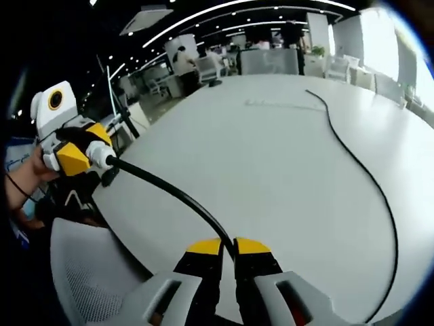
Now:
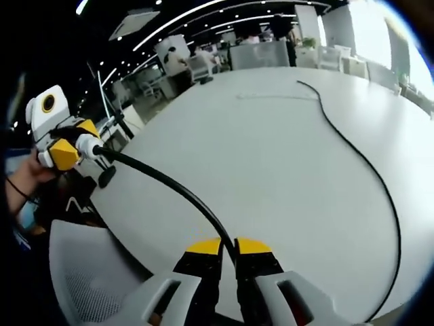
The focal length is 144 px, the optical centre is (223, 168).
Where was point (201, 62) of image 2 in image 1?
[209, 63]
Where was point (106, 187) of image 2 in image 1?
[109, 186]
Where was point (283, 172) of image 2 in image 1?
[287, 184]
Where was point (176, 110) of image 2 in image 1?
[183, 112]
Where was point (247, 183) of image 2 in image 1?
[252, 194]
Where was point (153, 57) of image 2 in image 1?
[162, 55]
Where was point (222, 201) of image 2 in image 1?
[225, 210]
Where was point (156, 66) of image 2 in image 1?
[164, 65]
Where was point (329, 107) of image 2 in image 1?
[335, 119]
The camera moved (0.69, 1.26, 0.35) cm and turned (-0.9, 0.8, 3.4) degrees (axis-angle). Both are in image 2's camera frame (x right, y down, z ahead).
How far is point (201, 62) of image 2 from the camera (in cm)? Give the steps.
Same point in image 1: (209, 63)
Lens distortion: too large to triangulate
Depth ≈ 215.7 cm
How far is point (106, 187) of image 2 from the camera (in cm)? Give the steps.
Same point in image 1: (109, 186)
Lens distortion: too large to triangulate
Depth ≈ 37.7 cm
